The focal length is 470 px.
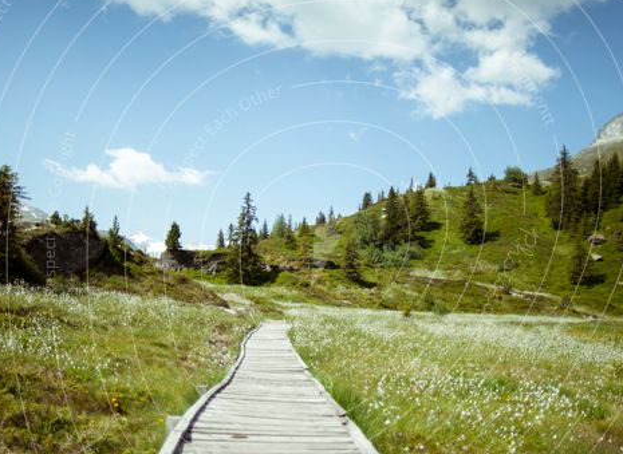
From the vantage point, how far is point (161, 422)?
282 inches

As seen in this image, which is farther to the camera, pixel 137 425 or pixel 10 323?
pixel 10 323

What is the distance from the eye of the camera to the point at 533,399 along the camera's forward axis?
8.92 metres

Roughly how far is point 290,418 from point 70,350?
20.4ft

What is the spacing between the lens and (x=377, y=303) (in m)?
65.6

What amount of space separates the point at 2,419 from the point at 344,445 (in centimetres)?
492

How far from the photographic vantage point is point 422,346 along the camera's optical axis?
51.4 ft

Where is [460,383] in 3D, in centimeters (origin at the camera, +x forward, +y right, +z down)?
(953, 314, 333)

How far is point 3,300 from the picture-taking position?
14.8 metres

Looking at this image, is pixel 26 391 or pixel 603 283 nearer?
pixel 26 391

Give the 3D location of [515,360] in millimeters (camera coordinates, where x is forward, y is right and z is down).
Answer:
(13728, 6171, 4089)

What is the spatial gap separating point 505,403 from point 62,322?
12.2 metres

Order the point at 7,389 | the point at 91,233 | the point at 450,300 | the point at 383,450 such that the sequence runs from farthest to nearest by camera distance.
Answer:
1. the point at 450,300
2. the point at 91,233
3. the point at 7,389
4. the point at 383,450

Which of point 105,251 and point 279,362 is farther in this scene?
point 105,251

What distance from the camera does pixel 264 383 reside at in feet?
32.6

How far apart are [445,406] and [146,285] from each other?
1077 inches

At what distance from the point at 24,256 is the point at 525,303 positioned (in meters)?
66.3

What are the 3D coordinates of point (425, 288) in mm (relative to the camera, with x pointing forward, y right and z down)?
(74698, 18344, 10199)

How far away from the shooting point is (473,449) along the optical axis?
6.34 metres

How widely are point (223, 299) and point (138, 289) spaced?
9.38m

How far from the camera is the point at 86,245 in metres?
28.4

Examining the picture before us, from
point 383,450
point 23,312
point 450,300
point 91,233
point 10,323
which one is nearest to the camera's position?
point 383,450

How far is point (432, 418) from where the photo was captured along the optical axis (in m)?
7.26
